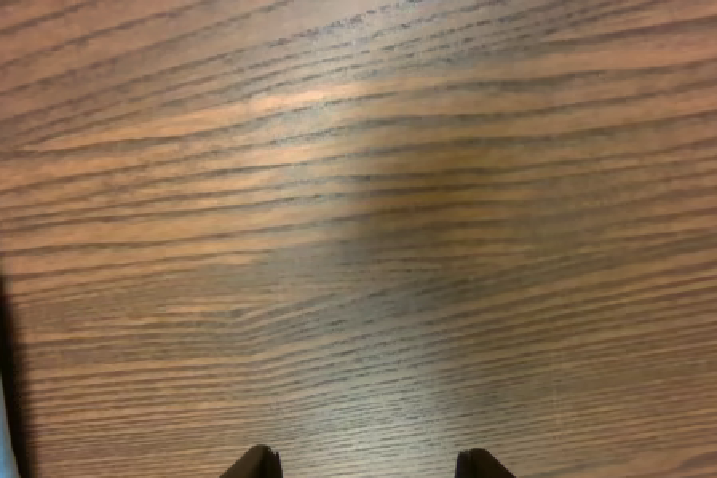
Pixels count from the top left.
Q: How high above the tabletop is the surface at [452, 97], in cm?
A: around 0.0 cm
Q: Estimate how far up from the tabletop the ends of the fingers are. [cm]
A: around 10.4 cm
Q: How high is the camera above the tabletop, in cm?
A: around 18.1 cm
